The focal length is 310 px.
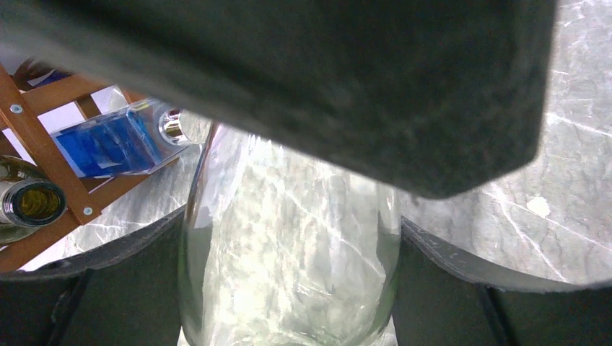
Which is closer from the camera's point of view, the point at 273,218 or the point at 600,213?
the point at 273,218

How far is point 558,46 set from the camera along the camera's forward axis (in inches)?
6.97

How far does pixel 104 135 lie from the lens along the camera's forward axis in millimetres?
282

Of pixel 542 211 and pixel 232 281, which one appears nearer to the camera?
pixel 232 281

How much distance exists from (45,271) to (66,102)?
29.9cm

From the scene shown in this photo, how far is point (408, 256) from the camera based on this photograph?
105 mm

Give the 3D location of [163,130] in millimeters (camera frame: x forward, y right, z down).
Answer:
(254, -116, -36)

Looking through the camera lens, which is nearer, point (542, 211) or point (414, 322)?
point (414, 322)

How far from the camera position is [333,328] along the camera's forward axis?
0.09 m

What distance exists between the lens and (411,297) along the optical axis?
0.333ft

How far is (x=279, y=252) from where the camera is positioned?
96 millimetres

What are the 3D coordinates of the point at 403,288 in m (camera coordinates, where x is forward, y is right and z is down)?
(0.109, 0.034, 0.040)

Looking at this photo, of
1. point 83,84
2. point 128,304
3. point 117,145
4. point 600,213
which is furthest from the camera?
point 83,84

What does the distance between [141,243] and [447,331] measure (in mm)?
88

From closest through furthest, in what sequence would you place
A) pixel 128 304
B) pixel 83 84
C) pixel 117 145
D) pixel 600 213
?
1. pixel 128 304
2. pixel 600 213
3. pixel 117 145
4. pixel 83 84

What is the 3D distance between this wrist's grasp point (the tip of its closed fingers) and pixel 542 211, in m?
0.13

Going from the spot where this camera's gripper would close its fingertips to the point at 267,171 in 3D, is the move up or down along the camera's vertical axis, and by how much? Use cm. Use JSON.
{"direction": "up", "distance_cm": 1.9}

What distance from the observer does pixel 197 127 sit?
0.806 ft

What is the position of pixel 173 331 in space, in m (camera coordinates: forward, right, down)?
(0.111, -0.047, 0.057)

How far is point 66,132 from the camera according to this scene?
295 mm

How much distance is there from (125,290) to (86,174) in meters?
0.29

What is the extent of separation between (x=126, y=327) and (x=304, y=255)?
0.05 metres

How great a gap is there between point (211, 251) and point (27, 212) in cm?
15.3

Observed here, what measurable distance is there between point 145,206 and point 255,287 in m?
0.36

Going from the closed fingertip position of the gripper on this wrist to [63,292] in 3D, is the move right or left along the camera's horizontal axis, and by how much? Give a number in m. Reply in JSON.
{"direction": "left", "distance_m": 0.041}

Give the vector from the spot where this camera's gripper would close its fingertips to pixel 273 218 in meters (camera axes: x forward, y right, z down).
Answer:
(-0.051, -0.004, -0.004)

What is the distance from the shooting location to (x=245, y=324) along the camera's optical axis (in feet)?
0.30
